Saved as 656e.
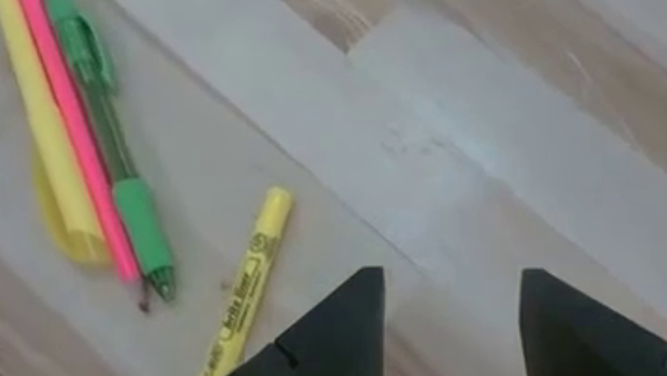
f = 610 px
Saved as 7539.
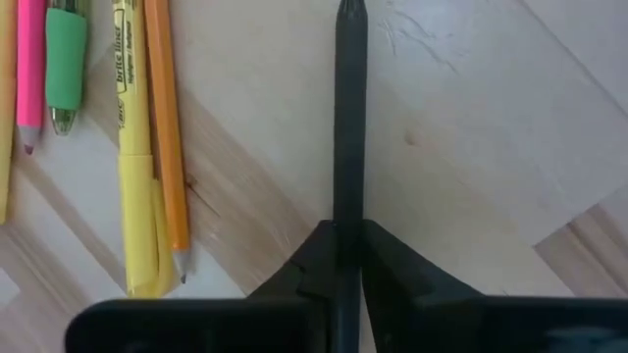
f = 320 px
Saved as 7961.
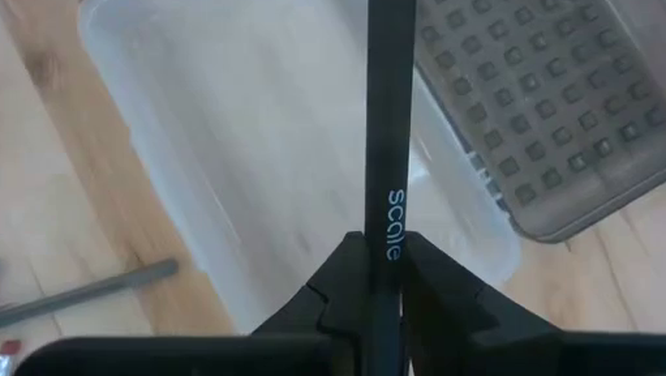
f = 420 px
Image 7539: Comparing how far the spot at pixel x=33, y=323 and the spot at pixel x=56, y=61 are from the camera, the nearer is the spot at pixel x=56, y=61.
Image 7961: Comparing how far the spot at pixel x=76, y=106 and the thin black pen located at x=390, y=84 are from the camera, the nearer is the thin black pen located at x=390, y=84.
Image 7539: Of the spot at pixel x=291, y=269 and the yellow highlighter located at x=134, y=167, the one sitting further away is the yellow highlighter located at x=134, y=167.
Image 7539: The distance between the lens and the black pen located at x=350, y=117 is 9 centimeters.
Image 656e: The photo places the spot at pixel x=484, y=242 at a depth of 21 centimeters.
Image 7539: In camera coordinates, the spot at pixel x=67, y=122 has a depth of 11 centimeters.
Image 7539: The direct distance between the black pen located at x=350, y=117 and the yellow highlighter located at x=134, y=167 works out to 7 centimeters.
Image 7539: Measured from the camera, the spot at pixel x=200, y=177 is 10 centimeters away.
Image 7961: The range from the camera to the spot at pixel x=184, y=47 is 23 centimeters.
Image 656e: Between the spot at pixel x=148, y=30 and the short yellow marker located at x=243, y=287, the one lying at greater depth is the spot at pixel x=148, y=30.
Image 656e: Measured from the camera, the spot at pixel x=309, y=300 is 21 centimeters away.
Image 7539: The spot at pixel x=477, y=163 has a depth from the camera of 9 centimeters.
